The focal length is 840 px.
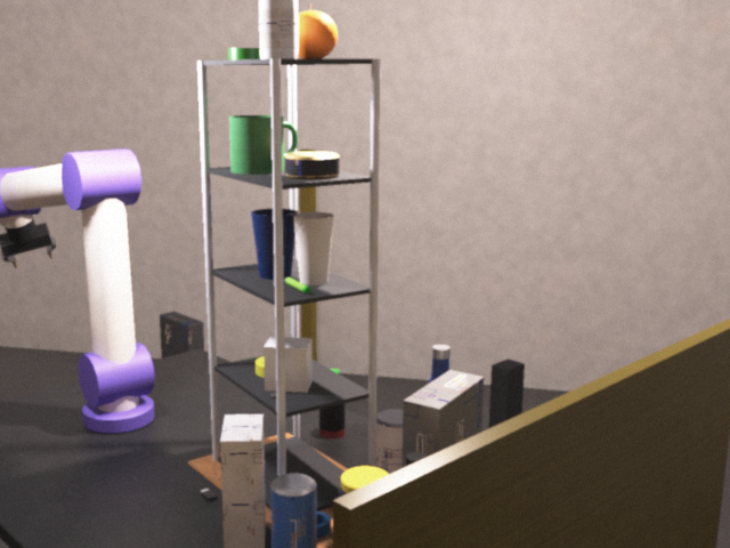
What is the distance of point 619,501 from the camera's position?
101.2 cm

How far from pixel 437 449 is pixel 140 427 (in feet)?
2.245

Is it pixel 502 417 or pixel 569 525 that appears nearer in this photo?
pixel 569 525

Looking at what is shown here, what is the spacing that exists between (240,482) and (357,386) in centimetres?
28.5

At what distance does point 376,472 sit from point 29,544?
0.548 m

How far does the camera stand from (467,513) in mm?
787

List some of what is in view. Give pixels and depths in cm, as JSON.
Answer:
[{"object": "can", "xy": [311, 164], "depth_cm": 126.8}, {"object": "block", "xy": [294, 364], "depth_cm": 137.4}, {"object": "box", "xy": [243, 481], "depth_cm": 121.6}, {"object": "cup", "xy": [267, 241], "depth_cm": 137.7}]

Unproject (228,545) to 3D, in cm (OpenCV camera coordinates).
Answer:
(-20.1, 40.1, 123.8)

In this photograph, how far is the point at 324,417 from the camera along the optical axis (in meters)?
1.641

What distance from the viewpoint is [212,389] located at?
151.0cm

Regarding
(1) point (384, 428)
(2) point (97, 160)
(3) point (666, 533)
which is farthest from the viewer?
(2) point (97, 160)

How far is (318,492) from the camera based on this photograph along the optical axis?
1421 millimetres

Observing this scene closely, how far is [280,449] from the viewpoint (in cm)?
130.3

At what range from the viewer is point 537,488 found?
2.858 feet

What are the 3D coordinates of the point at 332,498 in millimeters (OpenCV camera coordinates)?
(-54, 373, 1403)

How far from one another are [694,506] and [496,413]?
1.679 metres

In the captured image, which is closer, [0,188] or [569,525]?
[569,525]

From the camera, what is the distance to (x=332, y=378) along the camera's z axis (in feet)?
4.760
